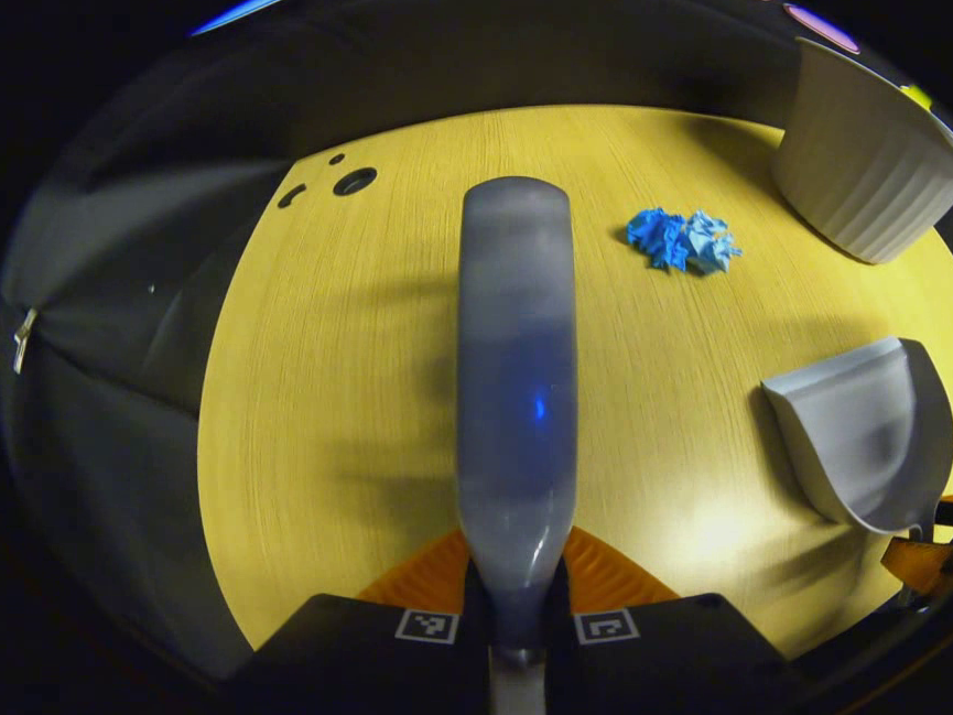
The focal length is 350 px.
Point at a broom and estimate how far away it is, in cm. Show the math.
Location: (515, 380)
Opposite edges: (457, 466), (575, 466)
Apparent span = 575 − 457 = 118 px
True span ≈ 3.9 cm
Depth = focal length × true span ÷ apparent span = 350 × 3.9 ÷ 118 = 11.6 cm
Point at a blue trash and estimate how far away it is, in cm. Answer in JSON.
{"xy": [683, 239], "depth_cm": 23.0}
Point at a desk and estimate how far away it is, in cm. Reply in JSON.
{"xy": [340, 402], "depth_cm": 23.1}
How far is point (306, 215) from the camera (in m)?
0.328
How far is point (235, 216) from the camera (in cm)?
36.7
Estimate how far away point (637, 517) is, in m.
0.183
